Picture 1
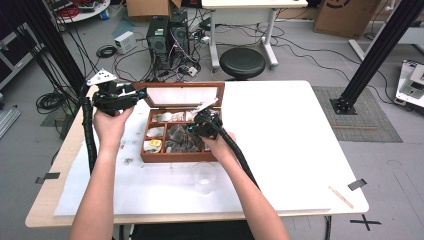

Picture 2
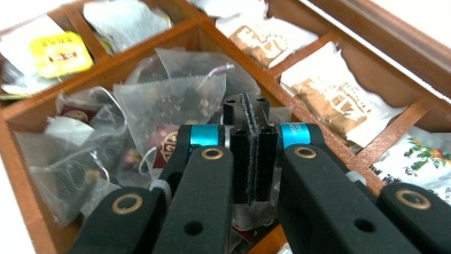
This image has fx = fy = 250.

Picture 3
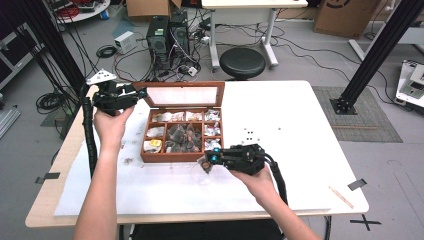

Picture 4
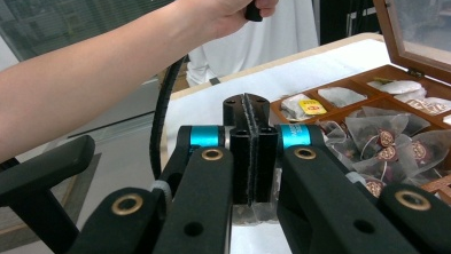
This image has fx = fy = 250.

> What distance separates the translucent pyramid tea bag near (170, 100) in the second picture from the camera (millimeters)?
It's 128 millimetres away.
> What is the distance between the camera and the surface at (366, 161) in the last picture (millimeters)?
Maybe 228 millimetres.
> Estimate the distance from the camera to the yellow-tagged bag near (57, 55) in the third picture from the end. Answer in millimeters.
Estimated at 144 millimetres.
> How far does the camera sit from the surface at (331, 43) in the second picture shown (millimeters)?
The surface at (331, 43) in the second picture shown sits about 149 millimetres away.
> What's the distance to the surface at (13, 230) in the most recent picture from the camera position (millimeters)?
1207 millimetres from the camera.
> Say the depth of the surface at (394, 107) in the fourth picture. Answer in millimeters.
The depth is 288 millimetres.
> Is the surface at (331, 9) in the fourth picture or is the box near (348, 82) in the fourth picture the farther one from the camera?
The farther one is the surface at (331, 9) in the fourth picture.
